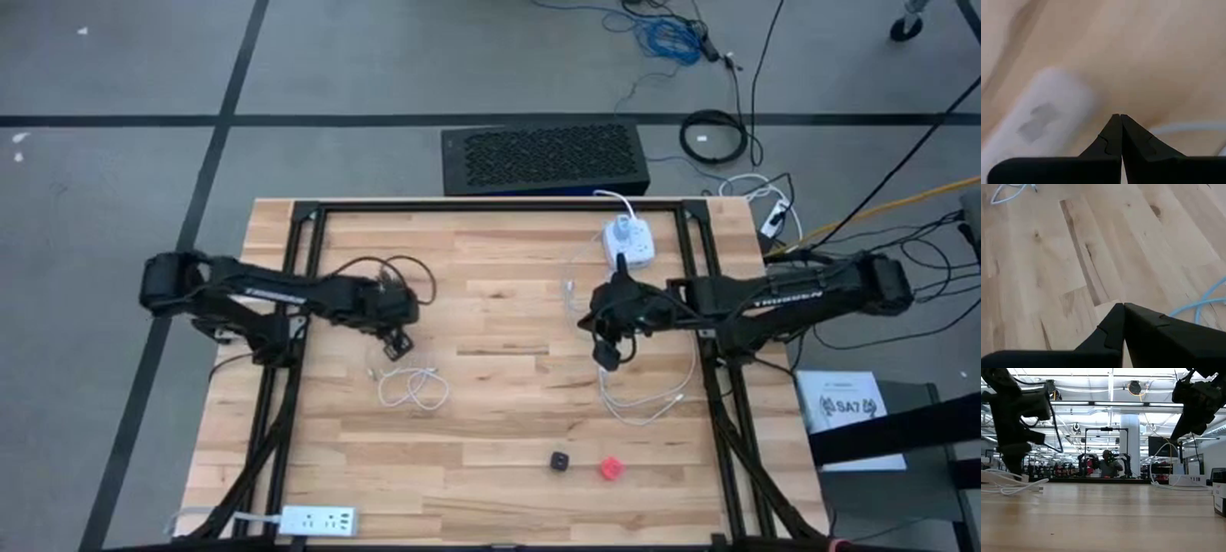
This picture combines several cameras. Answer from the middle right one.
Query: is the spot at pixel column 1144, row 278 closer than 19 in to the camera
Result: Yes
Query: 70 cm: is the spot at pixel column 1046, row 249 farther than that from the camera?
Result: No
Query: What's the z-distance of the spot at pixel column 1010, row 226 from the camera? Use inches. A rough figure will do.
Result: 12 in.
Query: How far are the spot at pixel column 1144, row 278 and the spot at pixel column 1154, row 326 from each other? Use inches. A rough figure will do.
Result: Looks like 7 in.
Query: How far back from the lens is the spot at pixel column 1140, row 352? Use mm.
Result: 76 mm from the camera.
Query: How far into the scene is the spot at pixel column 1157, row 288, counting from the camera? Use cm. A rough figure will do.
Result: The camera is 23 cm from the spot at pixel column 1157, row 288.
